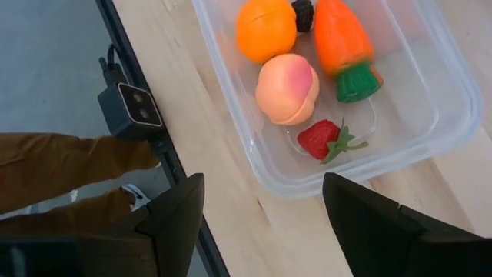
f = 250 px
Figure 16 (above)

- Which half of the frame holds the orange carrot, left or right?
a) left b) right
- b
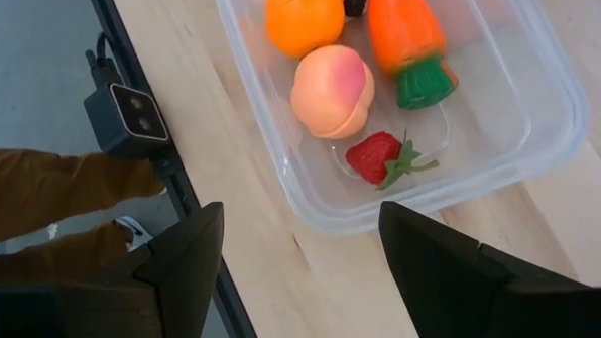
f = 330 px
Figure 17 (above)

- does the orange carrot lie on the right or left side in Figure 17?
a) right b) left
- a
